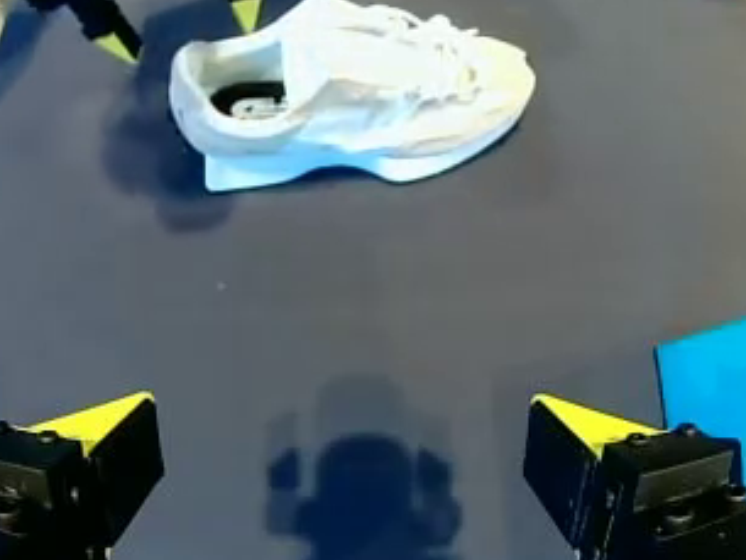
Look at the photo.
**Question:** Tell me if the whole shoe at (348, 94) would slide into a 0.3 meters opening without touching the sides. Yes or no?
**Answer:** yes

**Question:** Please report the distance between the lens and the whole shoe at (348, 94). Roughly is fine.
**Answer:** 0.33 meters

